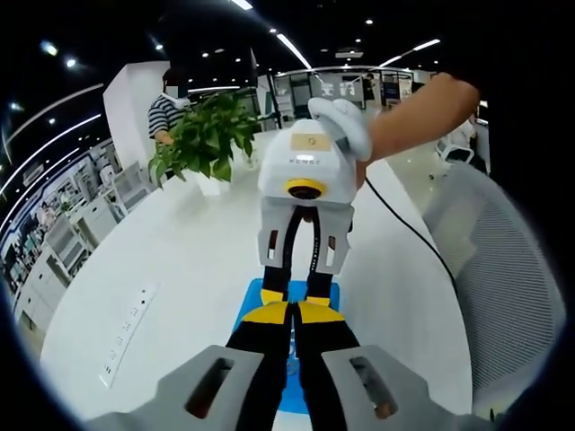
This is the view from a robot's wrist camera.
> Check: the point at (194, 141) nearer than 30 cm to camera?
Nope.
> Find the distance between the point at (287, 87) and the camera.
517.6 cm from the camera.
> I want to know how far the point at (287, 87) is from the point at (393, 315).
I get 660.3 cm.
